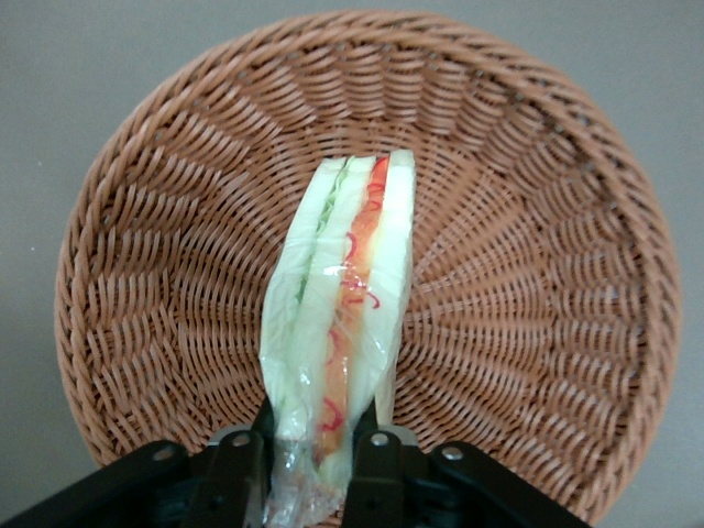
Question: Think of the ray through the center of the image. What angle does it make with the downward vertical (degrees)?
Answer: 7°

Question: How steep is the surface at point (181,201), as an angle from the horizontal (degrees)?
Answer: 49°

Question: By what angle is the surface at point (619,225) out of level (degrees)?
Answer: 65°

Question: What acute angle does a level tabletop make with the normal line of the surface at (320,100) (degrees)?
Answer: 30°

